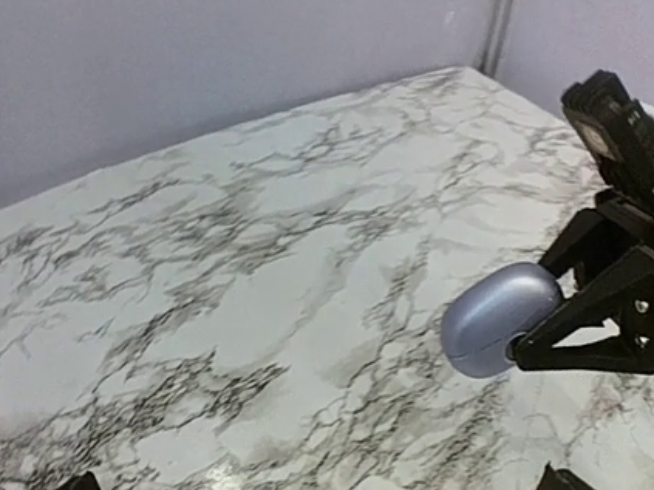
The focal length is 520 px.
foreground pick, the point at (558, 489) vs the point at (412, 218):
the point at (558, 489)
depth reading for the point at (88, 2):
437 mm
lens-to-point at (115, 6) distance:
456 mm
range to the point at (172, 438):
328 mm
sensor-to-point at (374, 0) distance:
639 mm
